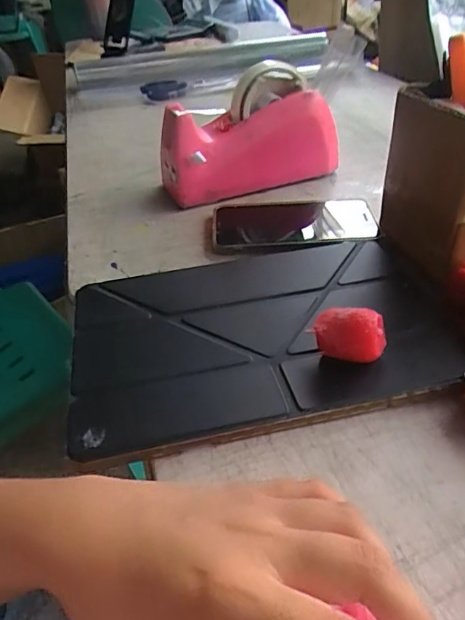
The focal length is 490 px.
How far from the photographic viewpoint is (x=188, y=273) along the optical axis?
426mm

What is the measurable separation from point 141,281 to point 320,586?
11.72 inches

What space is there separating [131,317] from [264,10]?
2.480 metres

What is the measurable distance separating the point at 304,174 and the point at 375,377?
33.3 centimetres

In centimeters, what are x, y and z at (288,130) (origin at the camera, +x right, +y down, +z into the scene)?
(6.1, -19.3, 52.8)

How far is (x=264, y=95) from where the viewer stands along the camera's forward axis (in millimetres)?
567

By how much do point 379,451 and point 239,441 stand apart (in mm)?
82

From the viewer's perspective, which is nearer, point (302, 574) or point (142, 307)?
point (302, 574)

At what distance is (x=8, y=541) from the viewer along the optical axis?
0.208m

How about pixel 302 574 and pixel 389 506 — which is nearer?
pixel 302 574

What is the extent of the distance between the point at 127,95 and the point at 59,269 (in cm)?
76.8

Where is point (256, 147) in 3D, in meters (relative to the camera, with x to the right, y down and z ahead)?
(0.026, -0.176, 0.532)

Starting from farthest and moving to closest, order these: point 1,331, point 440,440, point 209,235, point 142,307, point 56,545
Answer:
point 1,331 → point 209,235 → point 142,307 → point 440,440 → point 56,545

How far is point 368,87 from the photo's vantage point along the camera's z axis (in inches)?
35.92

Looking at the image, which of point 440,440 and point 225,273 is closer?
point 440,440

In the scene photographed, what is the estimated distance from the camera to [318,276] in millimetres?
406

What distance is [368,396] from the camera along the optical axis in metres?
0.302

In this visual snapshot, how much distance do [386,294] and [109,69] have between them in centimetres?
78.8

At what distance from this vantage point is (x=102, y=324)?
0.374 m

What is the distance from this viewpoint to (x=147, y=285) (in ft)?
1.366

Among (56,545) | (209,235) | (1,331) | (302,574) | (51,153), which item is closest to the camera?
(302,574)

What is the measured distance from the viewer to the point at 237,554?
176 millimetres

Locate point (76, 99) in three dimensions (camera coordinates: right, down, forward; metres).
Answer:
(-0.271, -0.365, 0.856)
